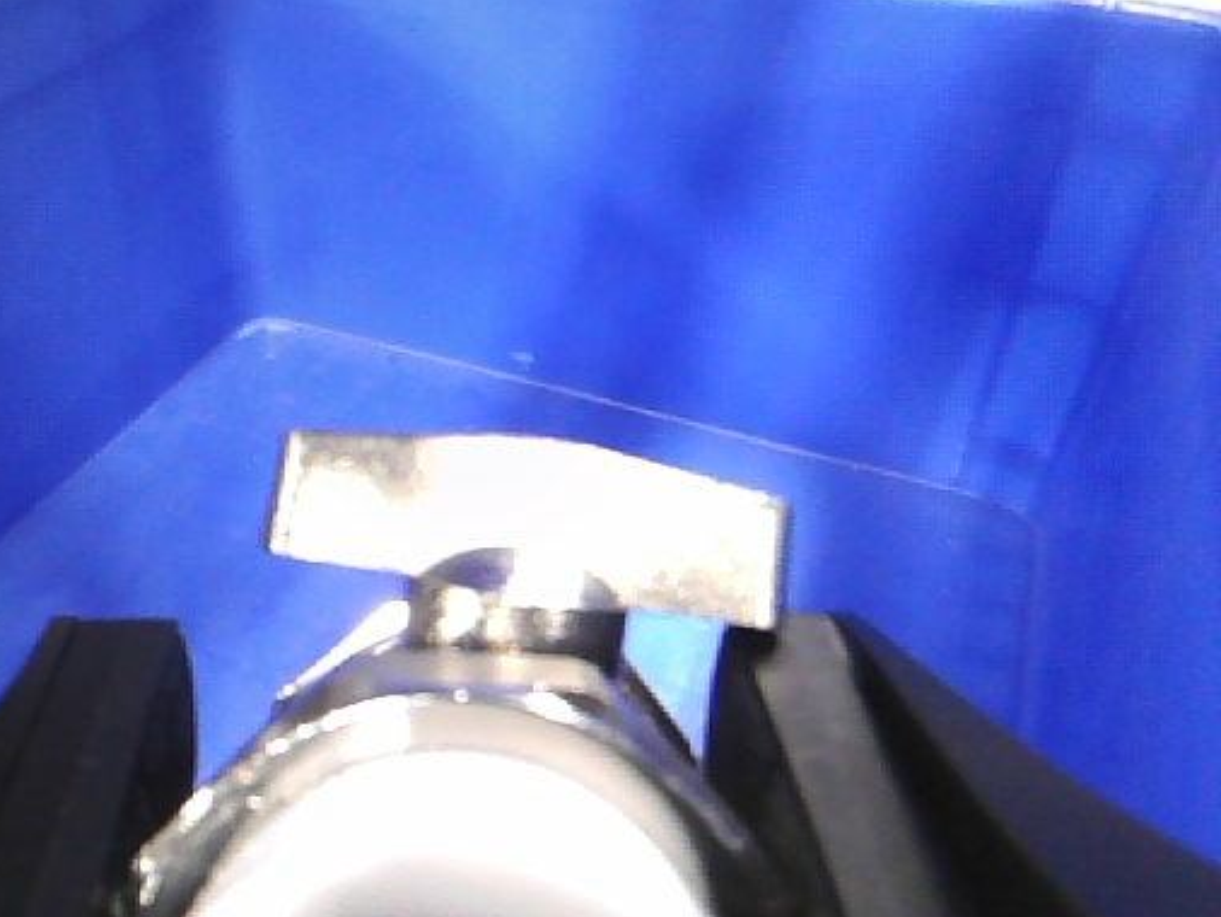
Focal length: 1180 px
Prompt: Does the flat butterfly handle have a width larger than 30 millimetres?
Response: No

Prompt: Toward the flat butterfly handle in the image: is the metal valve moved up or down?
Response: Up

